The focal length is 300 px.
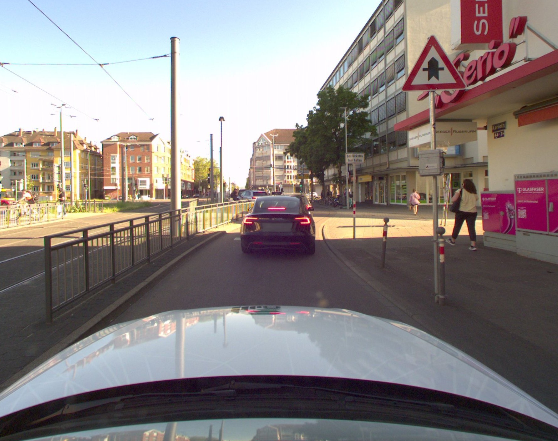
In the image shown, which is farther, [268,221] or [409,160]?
[409,160]

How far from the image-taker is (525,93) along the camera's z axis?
6332 mm

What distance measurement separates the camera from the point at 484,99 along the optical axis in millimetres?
6706

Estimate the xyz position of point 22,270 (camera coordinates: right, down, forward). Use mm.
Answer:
(-4900, 939, 5463)

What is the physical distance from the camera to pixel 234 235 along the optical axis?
1076 centimetres

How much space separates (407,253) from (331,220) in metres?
8.18

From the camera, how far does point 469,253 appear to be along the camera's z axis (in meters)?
7.26

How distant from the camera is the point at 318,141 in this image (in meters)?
28.1

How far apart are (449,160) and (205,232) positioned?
23647mm

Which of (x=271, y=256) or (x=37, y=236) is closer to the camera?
(x=271, y=256)

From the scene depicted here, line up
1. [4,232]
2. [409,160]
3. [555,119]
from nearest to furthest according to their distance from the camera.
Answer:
[555,119] < [4,232] < [409,160]

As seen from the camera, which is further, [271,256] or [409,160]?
[409,160]

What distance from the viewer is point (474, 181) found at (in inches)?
311

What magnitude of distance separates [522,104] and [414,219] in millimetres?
10038

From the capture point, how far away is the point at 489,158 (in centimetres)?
831

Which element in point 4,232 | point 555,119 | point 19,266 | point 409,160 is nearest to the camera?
point 19,266

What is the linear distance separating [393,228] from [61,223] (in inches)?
597

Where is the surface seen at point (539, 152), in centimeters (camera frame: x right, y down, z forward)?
(559, -149, 703)

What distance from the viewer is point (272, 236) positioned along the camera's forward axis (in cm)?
705

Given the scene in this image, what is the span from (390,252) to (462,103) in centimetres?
368

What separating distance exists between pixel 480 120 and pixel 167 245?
9005 millimetres

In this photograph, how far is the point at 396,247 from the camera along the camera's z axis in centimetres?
825

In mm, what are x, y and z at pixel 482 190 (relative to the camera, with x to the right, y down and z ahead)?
(5067, -781, 8120)
